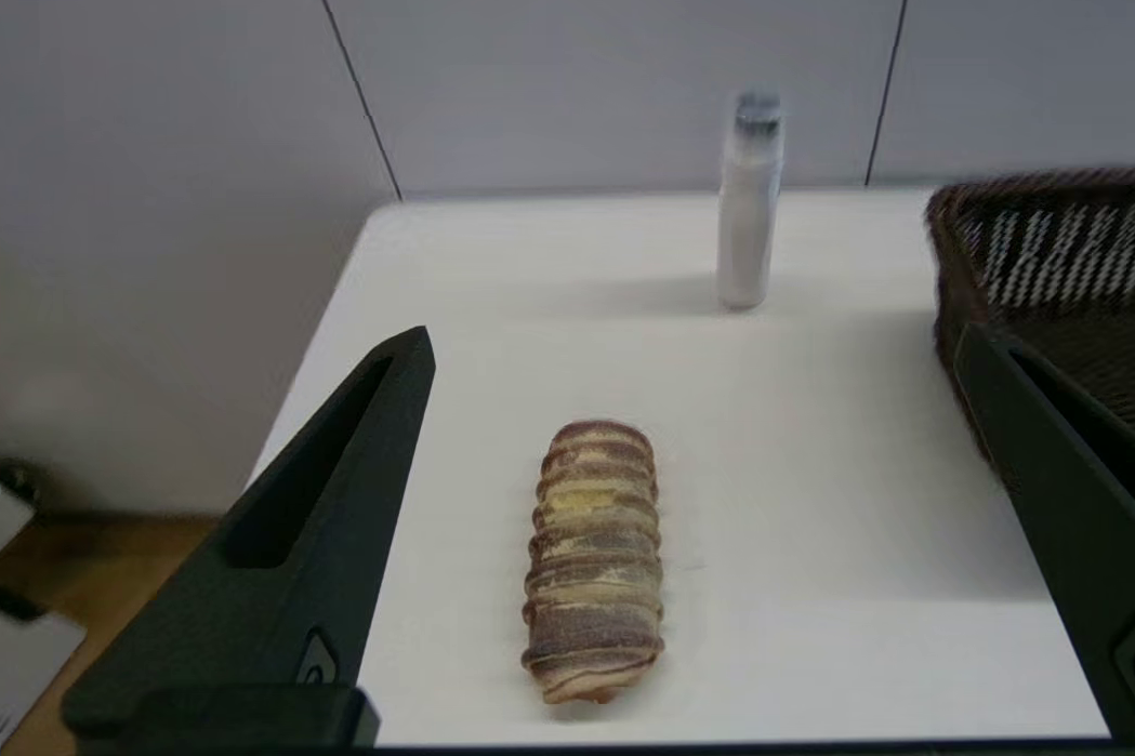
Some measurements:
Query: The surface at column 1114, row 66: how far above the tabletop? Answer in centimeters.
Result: 9.1 cm
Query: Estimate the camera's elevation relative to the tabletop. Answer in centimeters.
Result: 35.8 cm
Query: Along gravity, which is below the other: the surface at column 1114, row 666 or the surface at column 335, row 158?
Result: The surface at column 335, row 158
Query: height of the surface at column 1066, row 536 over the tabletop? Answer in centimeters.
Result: 27.1 cm
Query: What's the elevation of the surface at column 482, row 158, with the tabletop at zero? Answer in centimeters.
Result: 3.9 cm
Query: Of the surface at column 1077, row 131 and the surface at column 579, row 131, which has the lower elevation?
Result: The surface at column 1077, row 131
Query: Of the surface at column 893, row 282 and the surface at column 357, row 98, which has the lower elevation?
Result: The surface at column 893, row 282
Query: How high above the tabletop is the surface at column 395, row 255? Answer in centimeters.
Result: 0.0 cm
